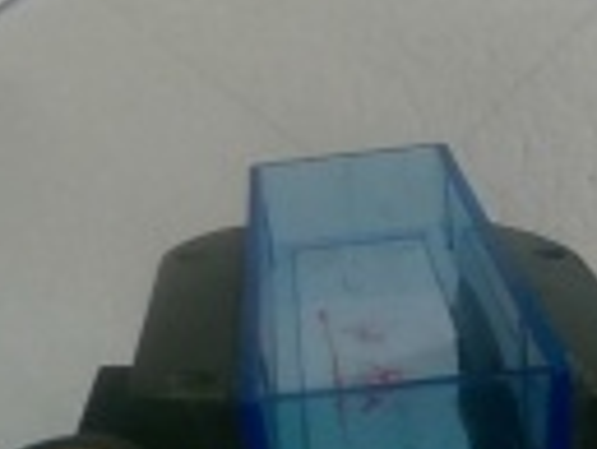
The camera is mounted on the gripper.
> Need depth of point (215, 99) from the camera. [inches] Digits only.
8.7
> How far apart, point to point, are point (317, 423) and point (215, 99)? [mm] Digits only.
152
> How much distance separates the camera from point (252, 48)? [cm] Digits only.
22.9
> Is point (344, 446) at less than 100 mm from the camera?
Yes
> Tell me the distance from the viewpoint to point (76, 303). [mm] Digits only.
198
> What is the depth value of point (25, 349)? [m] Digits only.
0.194
